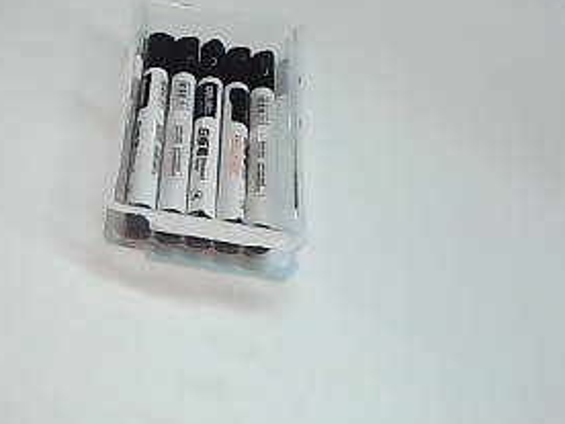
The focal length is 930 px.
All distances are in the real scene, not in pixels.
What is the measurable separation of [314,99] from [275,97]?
3.8 centimetres

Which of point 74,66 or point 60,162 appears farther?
point 74,66

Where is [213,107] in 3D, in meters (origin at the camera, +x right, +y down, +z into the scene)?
(-0.038, -0.058, 0.523)

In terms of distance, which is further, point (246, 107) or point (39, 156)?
point (246, 107)

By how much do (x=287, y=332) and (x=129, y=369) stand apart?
83 mm

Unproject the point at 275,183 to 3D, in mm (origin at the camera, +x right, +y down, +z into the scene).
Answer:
(-4, -15, 497)

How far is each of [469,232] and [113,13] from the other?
25.0 cm

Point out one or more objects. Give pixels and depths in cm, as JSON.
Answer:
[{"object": "packaging box", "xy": [205, 238], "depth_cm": 47.4}]

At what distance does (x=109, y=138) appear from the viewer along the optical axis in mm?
510

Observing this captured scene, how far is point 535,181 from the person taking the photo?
1.895 ft

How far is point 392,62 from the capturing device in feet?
2.013

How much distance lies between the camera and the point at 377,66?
60.7 centimetres

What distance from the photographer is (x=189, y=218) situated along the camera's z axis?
0.449 metres

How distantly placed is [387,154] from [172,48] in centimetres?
14.0

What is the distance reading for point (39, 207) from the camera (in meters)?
0.467

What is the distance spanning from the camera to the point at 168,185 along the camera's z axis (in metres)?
0.479

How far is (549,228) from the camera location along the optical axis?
1.822ft

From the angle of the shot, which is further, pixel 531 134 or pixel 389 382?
pixel 531 134
